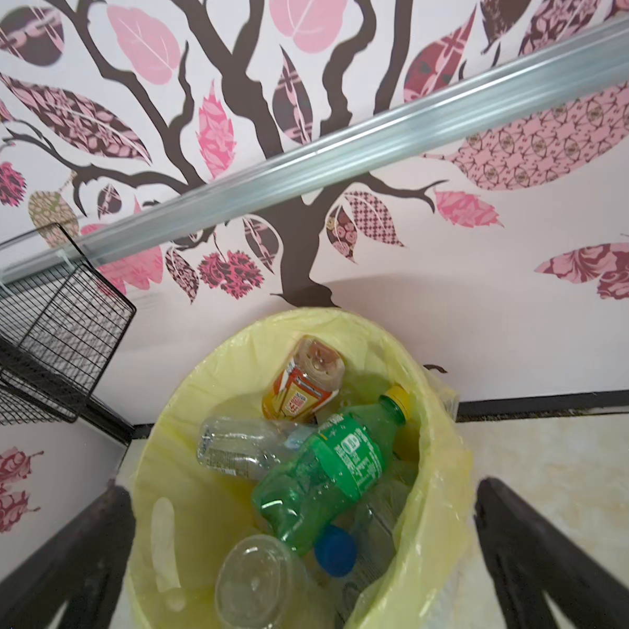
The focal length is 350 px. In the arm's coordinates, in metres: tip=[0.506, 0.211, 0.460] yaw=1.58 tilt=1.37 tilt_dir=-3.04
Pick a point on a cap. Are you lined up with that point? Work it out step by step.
Cap: at (333, 546)
Going straight down, the gripper lands at: (416, 621)
Error right in the image: about -0.063 m
Error up in the image: about 0.058 m
Image right, in the arm's axes = (cos(yaw), sin(yaw)) = (cos(1.58), sin(1.58)) = (-0.009, 1.000)
Image up, in the arm's axes = (-sin(yaw), cos(yaw)) = (-1.000, -0.009)
Move = error right * image right + error up * image up = -0.063 * (-0.009, 1.000) + 0.058 * (-1.000, -0.009) = (-0.057, -0.064) m
Goal = tip + move = (0.506, 0.211) + (-0.057, -0.064) = (0.449, 0.147) m
Length of the move = sqrt((-0.057)^2 + (-0.064)^2) = 0.086 m
Lined up (within 0.02 m)? 0.086 >= 0.02, so no
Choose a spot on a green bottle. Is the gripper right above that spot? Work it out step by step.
Green bottle: at (319, 483)
Going straight down, the gripper lands at: (416, 621)
Error right in the image: about -0.057 m
Error up in the image: about 0.085 m
Image right, in the arm's axes = (cos(yaw), sin(yaw)) = (cos(1.58), sin(1.58)) = (-0.009, 1.000)
Image up, in the arm's axes = (-sin(yaw), cos(yaw)) = (-1.000, -0.009)
Move = error right * image right + error up * image up = -0.057 * (-0.009, 1.000) + 0.085 * (-1.000, -0.009) = (-0.084, -0.058) m
Goal = tip + move = (0.506, 0.211) + (-0.084, -0.058) = (0.422, 0.153) m
Length of the move = sqrt((-0.084)^2 + (-0.058)^2) = 0.102 m
Lined up (within 0.02 m)? 0.102 >= 0.02, so no
